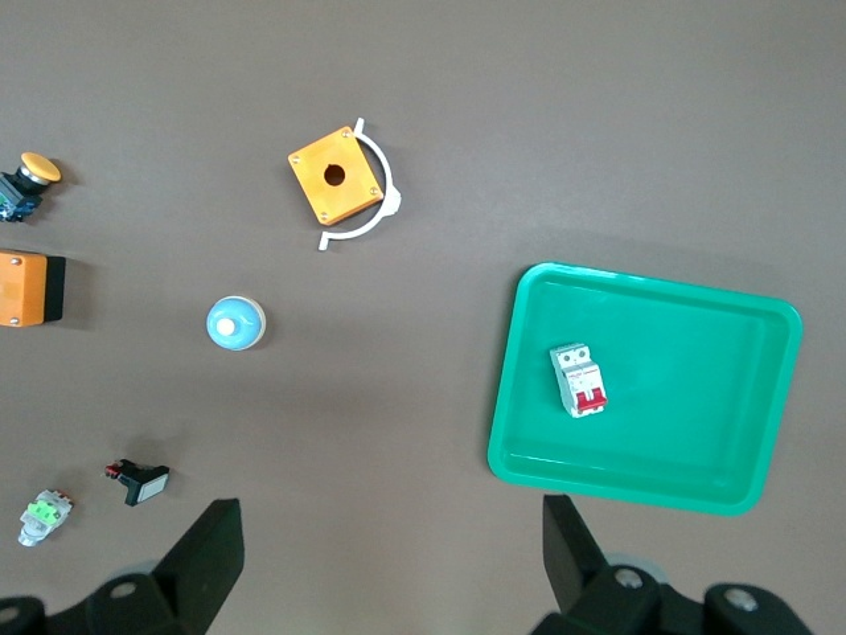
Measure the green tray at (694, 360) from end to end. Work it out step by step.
Actual size: about 32.7 cm
Edges: (504, 368), (781, 413)
Size in the image = sqrt((781 - 504)^2 + (413 - 368)^2) = 281 px
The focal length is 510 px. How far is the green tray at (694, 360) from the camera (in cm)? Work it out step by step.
Distance = focal length * actual size / size in the image = 510 * 32.7 / 281 = 59.3 cm
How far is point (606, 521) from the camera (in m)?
0.634
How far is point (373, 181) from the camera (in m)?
0.523
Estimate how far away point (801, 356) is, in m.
0.607
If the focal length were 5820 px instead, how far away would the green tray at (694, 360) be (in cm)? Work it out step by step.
Distance = focal length * actual size / size in the image = 5820 * 32.7 / 281 = 677.3 cm
